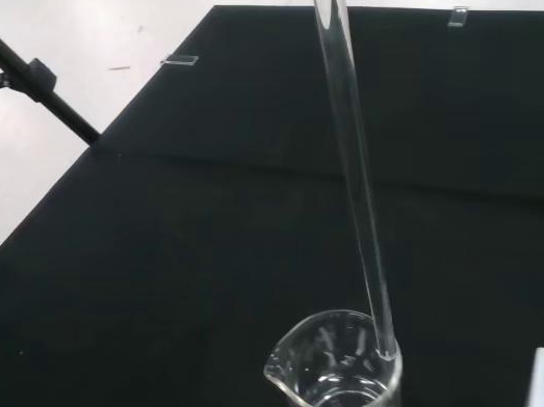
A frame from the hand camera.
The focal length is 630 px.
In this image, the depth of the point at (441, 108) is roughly 25.7 inches.
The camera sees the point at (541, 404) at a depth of 12.8 inches.
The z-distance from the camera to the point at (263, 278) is 20.6 inches.
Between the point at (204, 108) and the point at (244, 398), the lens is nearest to the point at (244, 398).
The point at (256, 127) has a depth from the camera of 26.9 inches.
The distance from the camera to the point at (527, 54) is 27.6 inches.
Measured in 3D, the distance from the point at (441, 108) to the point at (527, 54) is 5.4 inches.
